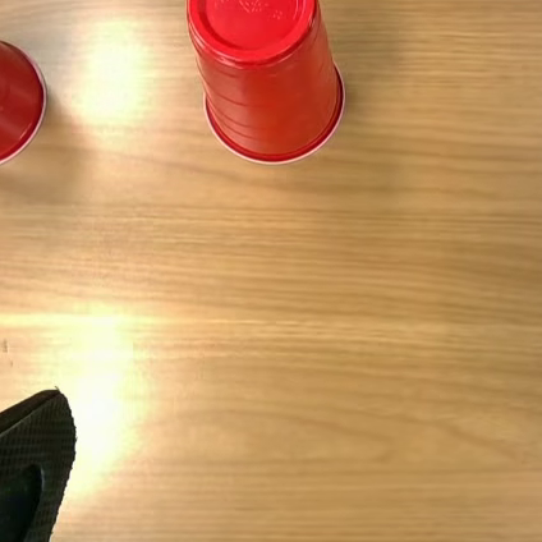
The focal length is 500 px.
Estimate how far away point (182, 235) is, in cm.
33.6
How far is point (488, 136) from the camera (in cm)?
33.8
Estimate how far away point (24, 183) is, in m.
0.343
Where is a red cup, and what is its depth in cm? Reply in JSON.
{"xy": [272, 82], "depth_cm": 24.9}
